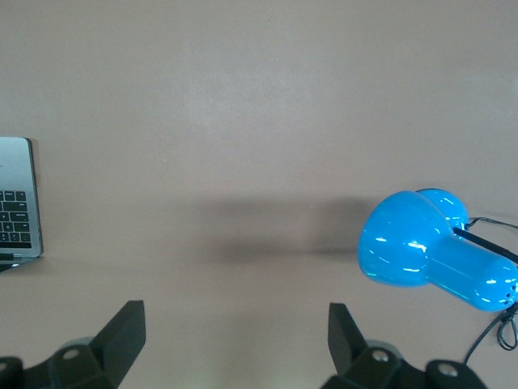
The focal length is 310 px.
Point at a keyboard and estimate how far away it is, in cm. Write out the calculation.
Position in the image: (14, 231)
Edges: (15, 190), (15, 247)
Size in pixels = 247 - 190 = 57 px
True size ~ 10.3 cm
Depth = focal length * true size / size in pixels = 310 * 10.3 / 57 = 56.0 cm
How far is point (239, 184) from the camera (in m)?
0.548
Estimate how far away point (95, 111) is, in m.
0.524
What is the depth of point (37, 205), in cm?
54.6
